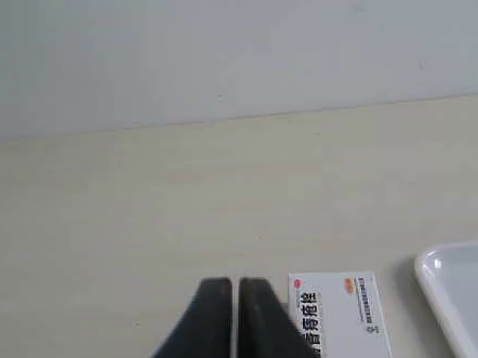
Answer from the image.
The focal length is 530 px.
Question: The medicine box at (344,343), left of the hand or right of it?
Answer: I'd say right.

